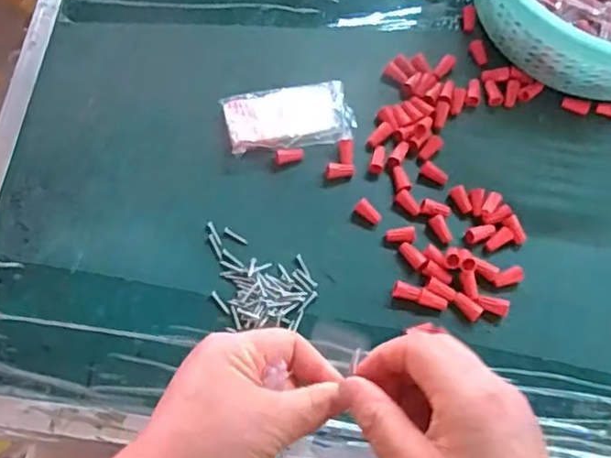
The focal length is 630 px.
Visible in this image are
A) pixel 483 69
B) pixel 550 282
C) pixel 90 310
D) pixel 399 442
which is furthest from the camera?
pixel 483 69

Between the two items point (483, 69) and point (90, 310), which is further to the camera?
point (483, 69)

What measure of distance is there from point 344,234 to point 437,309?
0.09m

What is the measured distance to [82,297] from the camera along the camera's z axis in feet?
1.51

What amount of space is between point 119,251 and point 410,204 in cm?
23.1

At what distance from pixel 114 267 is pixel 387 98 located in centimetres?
26.9

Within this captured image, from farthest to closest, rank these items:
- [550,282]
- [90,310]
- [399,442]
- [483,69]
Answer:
[483,69], [550,282], [90,310], [399,442]

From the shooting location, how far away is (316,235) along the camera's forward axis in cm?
50.0

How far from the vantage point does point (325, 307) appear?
0.48 meters

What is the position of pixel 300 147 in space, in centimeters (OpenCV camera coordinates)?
(-0.5, -6.7, 51.7)

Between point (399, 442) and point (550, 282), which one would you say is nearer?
point (399, 442)

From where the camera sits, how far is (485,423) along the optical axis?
0.28 m

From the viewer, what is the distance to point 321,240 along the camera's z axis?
1.639 ft

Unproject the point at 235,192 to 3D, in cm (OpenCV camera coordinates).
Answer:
(-5.6, -2.9, 50.4)

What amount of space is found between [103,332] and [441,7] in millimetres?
413

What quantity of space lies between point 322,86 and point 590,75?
0.22 meters

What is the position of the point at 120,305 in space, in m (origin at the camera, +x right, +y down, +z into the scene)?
(-0.136, 0.056, 0.459)

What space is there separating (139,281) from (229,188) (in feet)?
0.34

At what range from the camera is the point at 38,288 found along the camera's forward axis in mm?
463

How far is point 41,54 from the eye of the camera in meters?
0.54

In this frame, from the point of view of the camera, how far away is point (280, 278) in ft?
1.57

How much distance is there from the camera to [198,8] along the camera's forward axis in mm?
574
